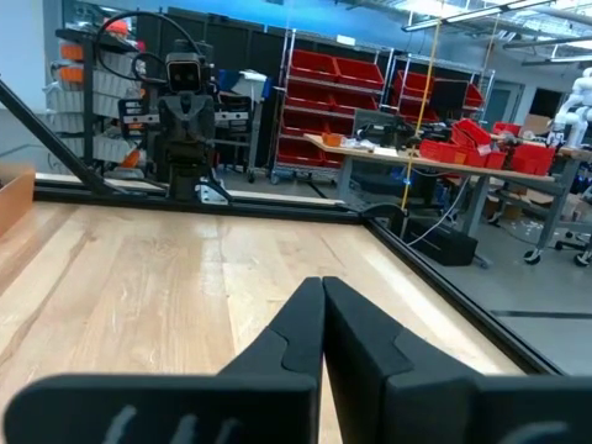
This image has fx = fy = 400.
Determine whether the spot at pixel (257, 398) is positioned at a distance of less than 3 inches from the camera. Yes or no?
Yes.

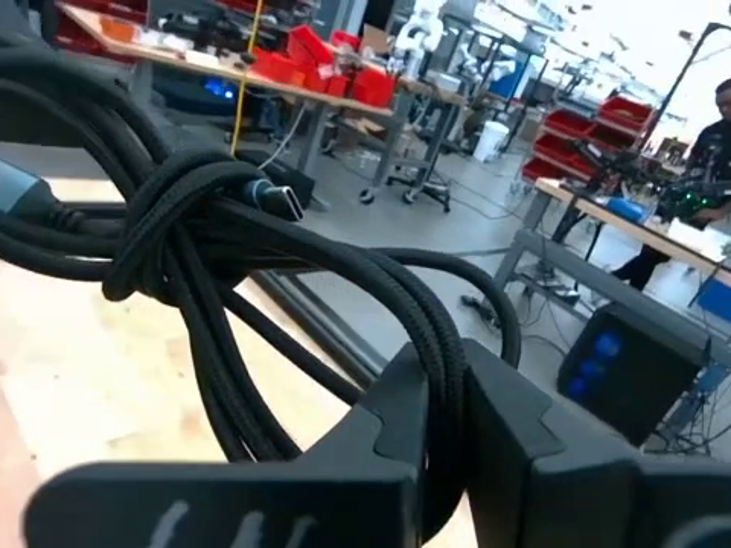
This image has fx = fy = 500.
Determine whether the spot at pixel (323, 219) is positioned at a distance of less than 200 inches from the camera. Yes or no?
Yes.

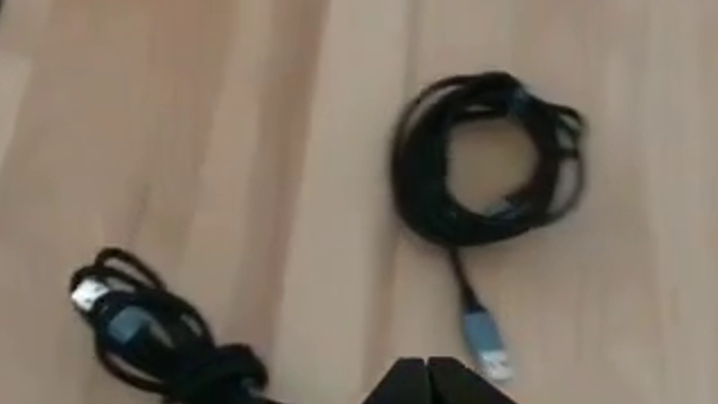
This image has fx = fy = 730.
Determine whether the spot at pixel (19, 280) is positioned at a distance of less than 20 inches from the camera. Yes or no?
Yes.

